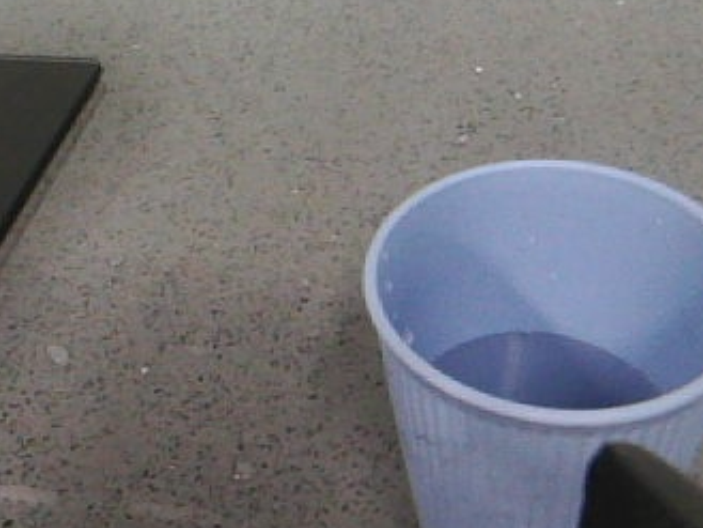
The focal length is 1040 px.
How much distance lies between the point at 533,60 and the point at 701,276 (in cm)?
26.0

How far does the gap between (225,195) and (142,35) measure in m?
0.142

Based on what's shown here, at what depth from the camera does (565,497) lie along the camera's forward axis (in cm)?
22.7

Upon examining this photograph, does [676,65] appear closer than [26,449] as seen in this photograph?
No

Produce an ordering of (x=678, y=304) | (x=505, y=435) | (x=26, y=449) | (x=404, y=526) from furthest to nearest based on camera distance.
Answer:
(x=26, y=449), (x=404, y=526), (x=678, y=304), (x=505, y=435)

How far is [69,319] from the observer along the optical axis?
0.380 metres

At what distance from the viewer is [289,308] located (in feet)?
1.245

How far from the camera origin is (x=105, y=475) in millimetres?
329

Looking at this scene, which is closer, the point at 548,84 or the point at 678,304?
the point at 678,304

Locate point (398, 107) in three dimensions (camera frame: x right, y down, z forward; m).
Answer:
(0.021, -0.070, 0.468)

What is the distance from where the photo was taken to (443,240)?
0.273 meters

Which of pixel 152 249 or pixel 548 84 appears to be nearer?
pixel 152 249

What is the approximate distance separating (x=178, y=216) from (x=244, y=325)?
0.071m

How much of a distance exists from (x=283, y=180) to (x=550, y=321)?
0.176 m

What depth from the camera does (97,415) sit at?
1.136ft

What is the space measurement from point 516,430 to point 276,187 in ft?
0.788

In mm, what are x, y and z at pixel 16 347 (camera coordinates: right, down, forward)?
(-121, 30, 371)

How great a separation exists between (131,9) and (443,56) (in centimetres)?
17.2

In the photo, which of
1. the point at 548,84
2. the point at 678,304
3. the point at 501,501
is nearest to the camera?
the point at 501,501

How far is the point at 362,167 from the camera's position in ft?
1.438

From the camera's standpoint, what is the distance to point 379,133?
0.455 meters

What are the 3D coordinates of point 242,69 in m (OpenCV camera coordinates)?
(-0.053, -0.094, 0.500)

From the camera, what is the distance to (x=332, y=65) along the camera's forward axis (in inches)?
19.53
